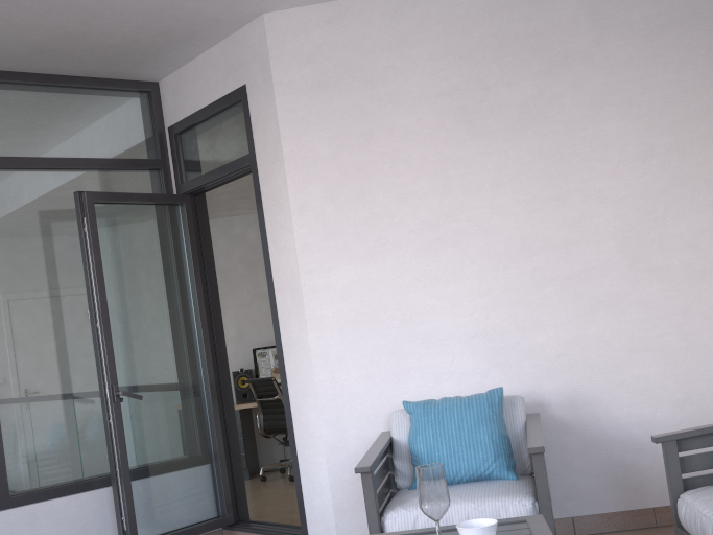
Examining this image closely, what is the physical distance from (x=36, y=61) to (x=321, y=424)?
2542 mm

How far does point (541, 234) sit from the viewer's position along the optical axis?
186 inches

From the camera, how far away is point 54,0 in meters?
4.37

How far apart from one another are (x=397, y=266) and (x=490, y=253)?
0.48 m

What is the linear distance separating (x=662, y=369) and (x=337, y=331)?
1.64 meters

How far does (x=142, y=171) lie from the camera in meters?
5.70

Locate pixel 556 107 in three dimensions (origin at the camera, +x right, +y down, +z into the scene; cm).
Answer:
(102, -81, 475)

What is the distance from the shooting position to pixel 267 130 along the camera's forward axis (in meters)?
4.97

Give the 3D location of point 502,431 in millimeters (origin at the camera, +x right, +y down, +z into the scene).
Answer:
(672, 752, 4241)

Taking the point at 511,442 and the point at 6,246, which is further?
the point at 6,246

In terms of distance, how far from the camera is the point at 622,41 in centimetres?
475

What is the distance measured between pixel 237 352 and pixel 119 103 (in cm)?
449

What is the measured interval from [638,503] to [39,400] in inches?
127

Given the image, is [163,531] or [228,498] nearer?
[163,531]

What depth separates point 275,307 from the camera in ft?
16.5

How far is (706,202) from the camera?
465cm

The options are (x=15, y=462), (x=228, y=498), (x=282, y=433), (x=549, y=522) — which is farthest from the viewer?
(x=282, y=433)

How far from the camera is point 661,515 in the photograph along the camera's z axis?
458 centimetres

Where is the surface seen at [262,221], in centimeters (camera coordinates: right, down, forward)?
(-51, -25, 506)

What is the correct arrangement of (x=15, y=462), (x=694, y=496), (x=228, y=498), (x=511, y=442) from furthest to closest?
(x=228, y=498) > (x=15, y=462) > (x=511, y=442) > (x=694, y=496)

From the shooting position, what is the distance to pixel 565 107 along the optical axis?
4.75 m

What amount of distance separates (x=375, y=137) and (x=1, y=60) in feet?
6.83
